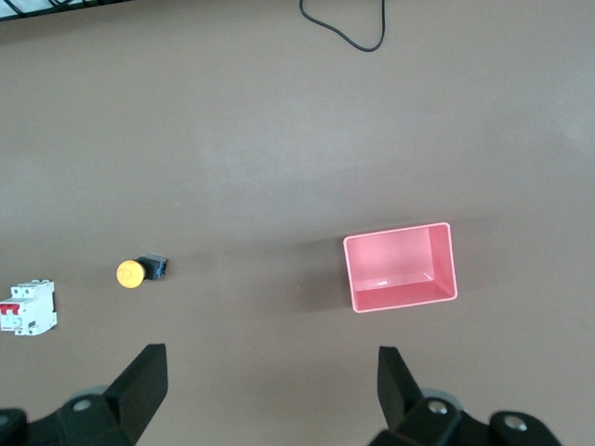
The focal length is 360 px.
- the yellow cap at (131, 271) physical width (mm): 39
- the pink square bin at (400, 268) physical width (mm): 154
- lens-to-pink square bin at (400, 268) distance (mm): 557
